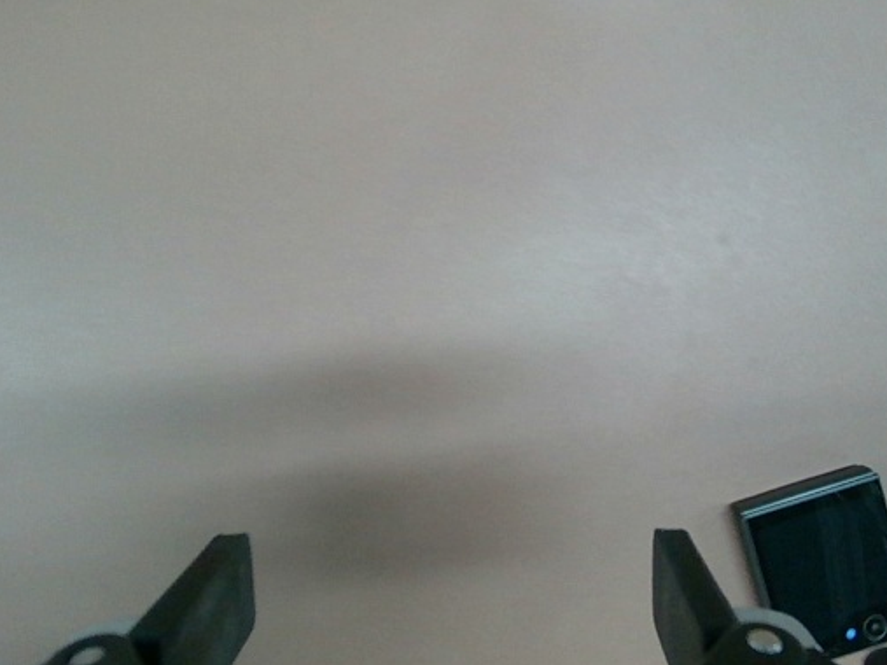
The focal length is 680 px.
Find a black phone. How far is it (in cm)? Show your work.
Location: (817, 534)
Endpoints: (802, 482), (852, 651)
Size in pixels = sqrt((852 - 802)^2 + (651 - 482)^2) = 176 px
True size: about 8.8 cm
Distance from the camera = focal length * true size / size in pixels = 680 * 8.8 / 176 = 34.0 cm
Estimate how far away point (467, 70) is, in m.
0.347
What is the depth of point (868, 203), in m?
0.352
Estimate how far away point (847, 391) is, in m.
0.348
